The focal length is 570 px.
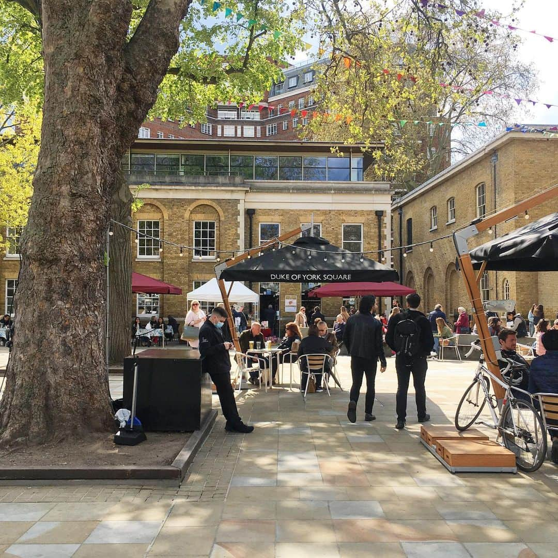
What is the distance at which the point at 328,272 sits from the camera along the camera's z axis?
10.2 meters

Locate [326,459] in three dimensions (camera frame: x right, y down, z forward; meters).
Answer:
(0.49, 1.89, 6.01)

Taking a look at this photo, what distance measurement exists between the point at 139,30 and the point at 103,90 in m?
1.12

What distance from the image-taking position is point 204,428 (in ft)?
23.5

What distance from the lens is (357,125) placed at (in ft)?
42.9

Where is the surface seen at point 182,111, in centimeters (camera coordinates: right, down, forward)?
(-259, -449, 1545)

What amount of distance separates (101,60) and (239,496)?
4.96 metres

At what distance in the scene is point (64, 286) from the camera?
20.5ft

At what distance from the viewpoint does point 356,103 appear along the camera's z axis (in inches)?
570

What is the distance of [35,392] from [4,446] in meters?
0.59

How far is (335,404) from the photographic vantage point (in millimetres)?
9492

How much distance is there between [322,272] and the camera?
1023 centimetres

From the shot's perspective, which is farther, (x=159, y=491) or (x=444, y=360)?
(x=444, y=360)

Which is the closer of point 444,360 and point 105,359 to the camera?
point 105,359

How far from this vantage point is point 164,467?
531 centimetres

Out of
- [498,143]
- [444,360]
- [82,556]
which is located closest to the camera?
[82,556]

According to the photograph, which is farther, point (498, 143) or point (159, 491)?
point (498, 143)

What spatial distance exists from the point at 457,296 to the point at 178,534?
2374 cm

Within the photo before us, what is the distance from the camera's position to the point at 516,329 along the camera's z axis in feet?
53.3

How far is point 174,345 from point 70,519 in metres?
19.8

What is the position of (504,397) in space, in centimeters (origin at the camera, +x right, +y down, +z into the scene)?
(251, 132, 640)

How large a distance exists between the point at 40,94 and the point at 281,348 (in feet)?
27.7

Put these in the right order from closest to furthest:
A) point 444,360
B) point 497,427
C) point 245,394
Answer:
1. point 497,427
2. point 245,394
3. point 444,360
